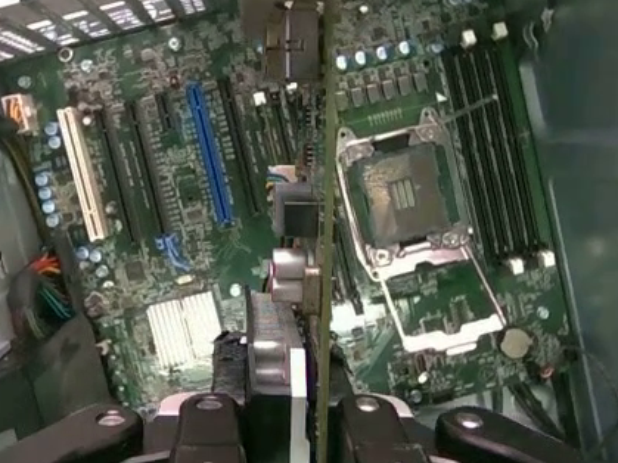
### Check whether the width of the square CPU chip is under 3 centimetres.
No.

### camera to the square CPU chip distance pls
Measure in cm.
37.6

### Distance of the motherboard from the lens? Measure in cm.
37.5

